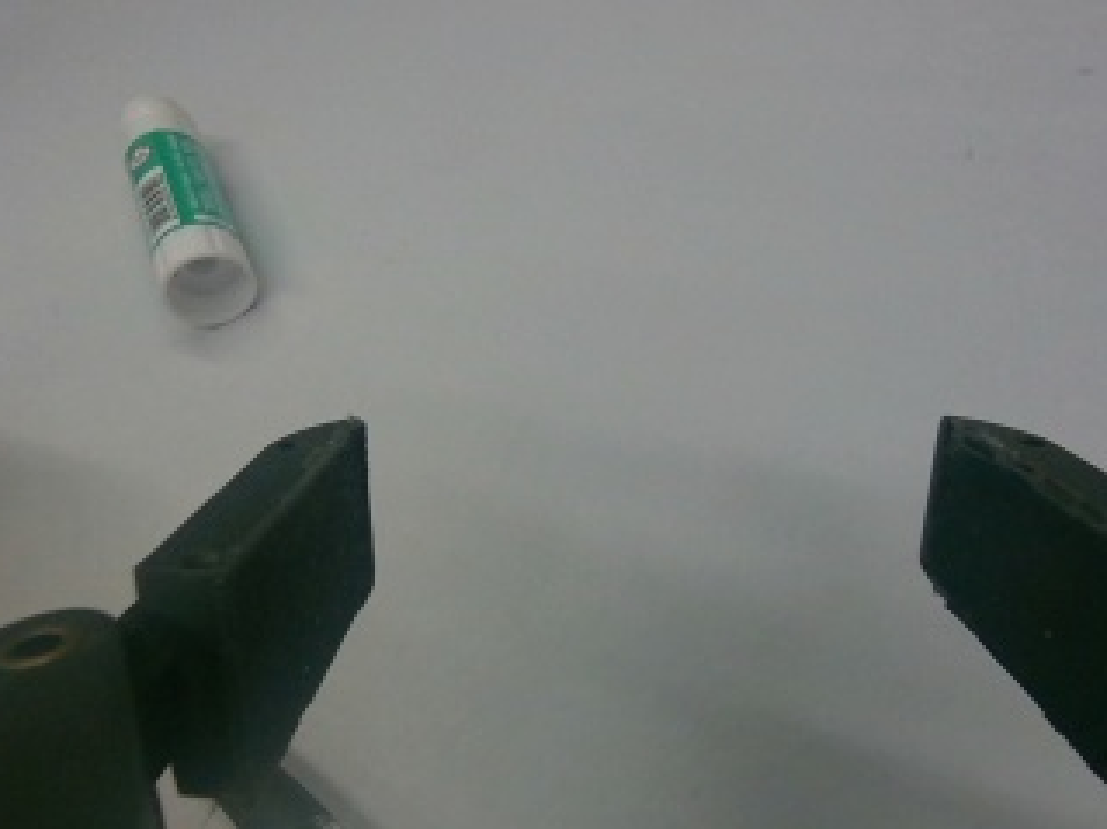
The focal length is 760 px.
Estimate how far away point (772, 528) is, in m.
0.156
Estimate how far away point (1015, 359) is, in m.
0.170
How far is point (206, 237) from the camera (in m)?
0.208
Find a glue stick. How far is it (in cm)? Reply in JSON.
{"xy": [199, 254], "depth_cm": 20.3}
